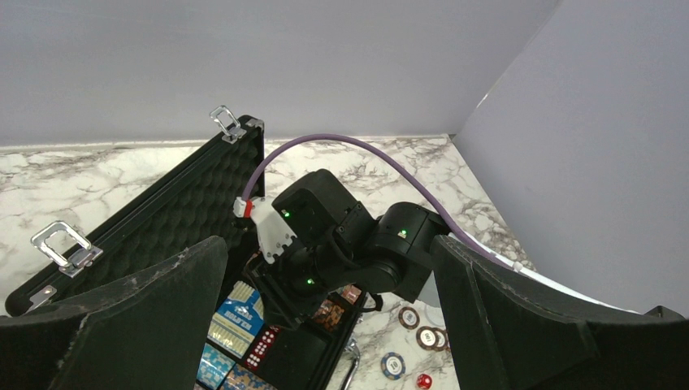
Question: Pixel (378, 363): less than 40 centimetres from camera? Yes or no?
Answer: no

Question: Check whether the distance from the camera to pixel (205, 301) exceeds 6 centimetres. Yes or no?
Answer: yes

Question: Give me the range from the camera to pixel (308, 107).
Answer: roughly 72.4 centimetres

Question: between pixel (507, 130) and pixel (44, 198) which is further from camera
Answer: pixel (507, 130)

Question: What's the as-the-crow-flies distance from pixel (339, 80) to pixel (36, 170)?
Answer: roughly 52.8 centimetres

